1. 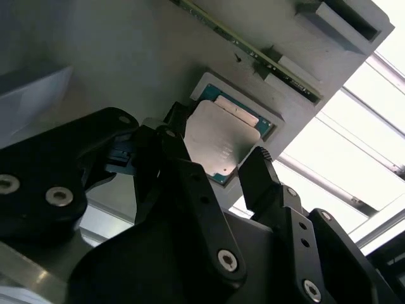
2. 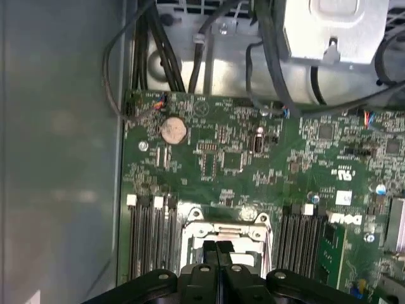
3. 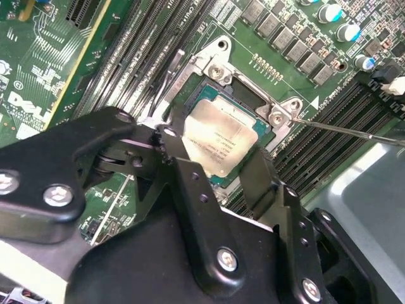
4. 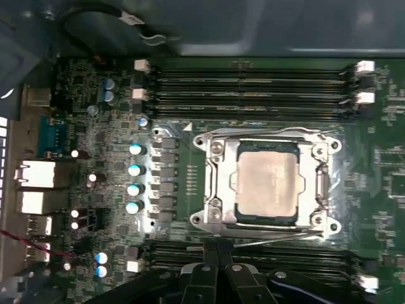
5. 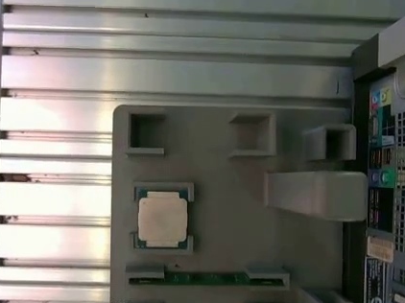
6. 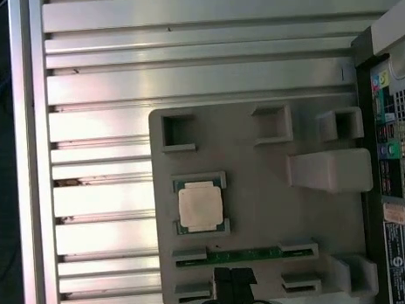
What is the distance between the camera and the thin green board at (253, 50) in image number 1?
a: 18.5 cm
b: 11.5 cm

b: 11.5 cm

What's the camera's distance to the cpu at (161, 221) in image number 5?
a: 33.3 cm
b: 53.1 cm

a: 33.3 cm

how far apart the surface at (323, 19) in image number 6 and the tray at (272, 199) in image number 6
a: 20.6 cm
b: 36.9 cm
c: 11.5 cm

a: 20.6 cm

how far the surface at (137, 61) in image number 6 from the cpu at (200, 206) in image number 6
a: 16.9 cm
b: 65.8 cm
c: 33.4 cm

a: 16.9 cm

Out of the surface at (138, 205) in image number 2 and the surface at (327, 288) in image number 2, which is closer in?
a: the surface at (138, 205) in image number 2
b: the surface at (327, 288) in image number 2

b: the surface at (327, 288) in image number 2

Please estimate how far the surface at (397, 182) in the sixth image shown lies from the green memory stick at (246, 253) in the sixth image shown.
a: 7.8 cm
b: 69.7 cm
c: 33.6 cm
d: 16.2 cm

d: 16.2 cm

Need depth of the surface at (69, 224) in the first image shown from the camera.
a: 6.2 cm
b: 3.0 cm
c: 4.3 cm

a: 6.2 cm

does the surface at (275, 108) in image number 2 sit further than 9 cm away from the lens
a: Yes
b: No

a: Yes

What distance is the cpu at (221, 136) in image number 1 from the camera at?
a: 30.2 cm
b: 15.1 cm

b: 15.1 cm

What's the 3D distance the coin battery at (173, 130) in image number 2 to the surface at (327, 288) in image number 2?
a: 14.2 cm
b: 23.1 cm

a: 14.2 cm

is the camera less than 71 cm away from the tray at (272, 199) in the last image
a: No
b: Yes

b: Yes

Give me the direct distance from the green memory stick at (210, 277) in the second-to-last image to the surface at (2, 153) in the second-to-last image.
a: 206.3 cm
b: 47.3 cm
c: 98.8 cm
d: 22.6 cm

d: 22.6 cm

